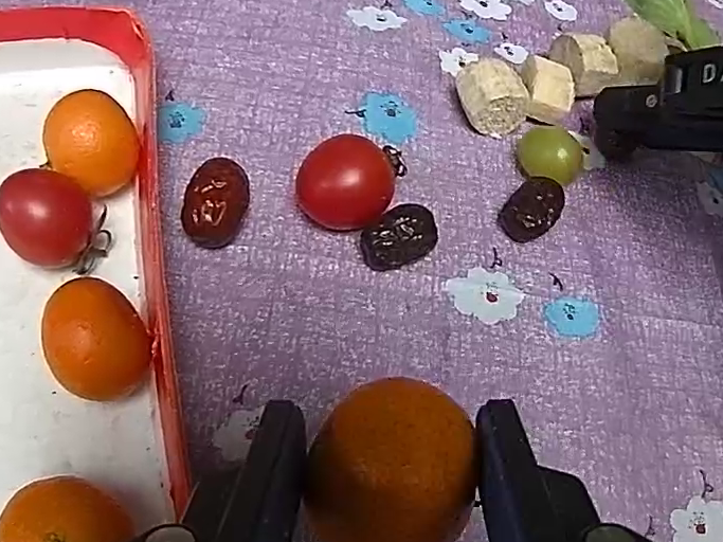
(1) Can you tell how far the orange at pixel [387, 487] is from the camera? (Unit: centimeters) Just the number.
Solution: 10.3
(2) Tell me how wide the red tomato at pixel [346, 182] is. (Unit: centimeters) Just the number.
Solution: 3.2
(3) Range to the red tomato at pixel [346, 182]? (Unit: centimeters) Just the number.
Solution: 20.9
